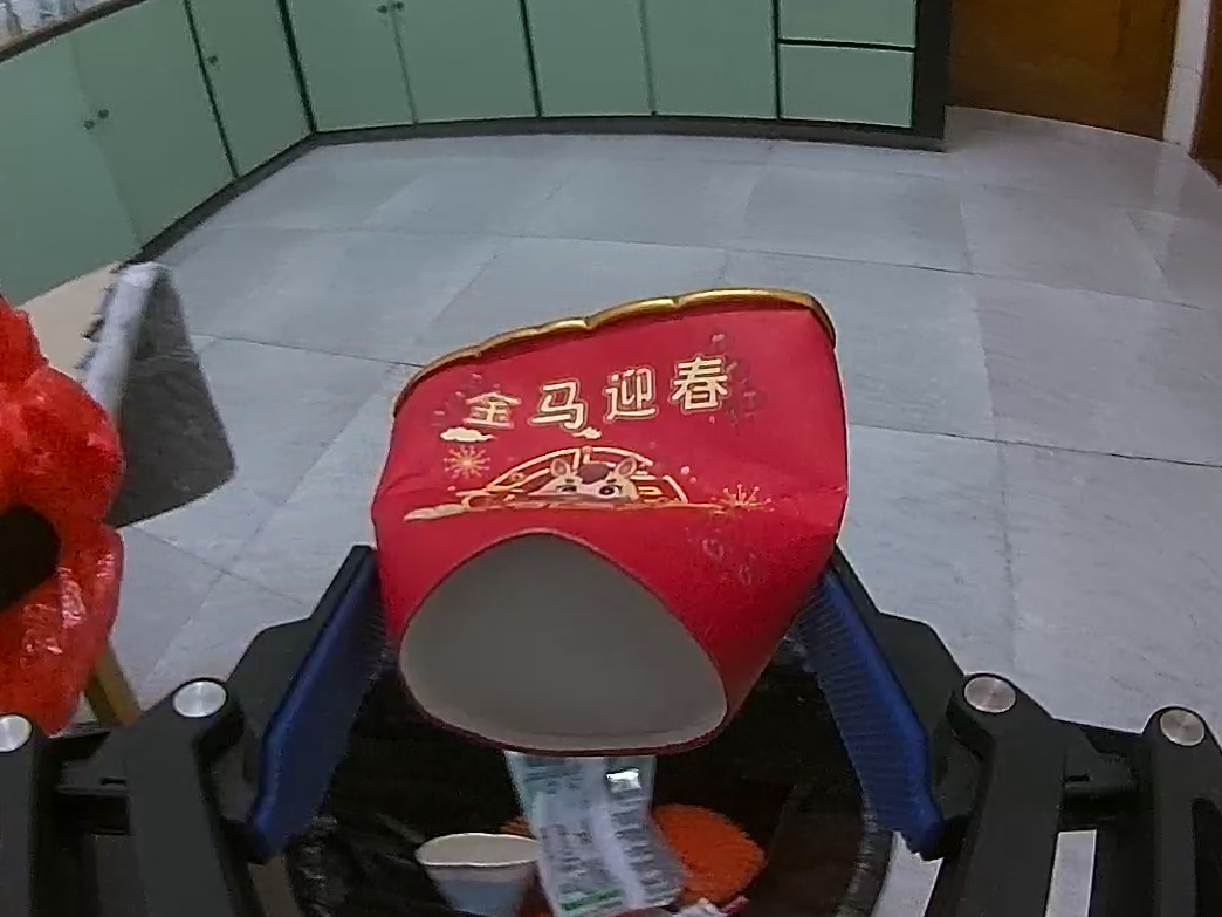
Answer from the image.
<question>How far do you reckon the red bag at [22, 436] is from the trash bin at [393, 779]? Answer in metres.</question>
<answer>0.383</answer>
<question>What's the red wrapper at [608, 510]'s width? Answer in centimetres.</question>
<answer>7.1</answer>
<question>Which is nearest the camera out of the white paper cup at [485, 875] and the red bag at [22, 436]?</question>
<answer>red bag</answer>
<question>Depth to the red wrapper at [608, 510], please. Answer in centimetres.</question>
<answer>10.2</answer>
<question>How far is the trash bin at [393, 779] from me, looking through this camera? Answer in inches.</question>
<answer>16.1</answer>
